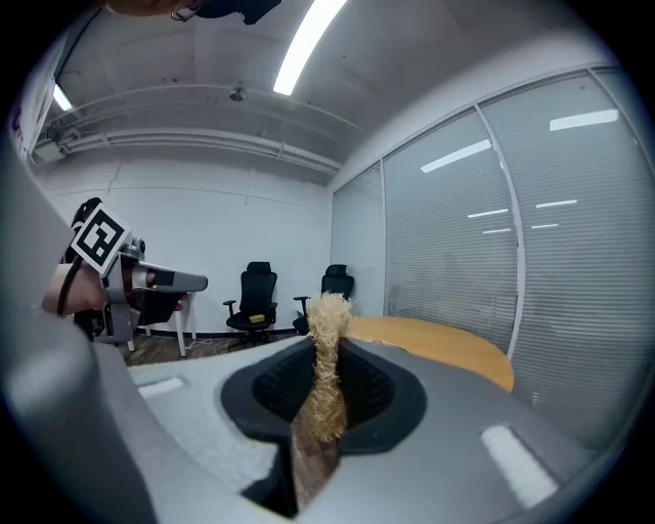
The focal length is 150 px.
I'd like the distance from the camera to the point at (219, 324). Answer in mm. Around 1910 millimetres.
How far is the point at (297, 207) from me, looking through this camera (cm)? That's 248.8 centimetres.
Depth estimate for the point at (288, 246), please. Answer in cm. It's 238.9 centimetres away.
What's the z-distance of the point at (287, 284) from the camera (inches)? Somewhere near 92.8 inches.
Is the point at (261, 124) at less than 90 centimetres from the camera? no
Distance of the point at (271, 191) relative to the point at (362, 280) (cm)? Best guess: 197.5 centimetres.
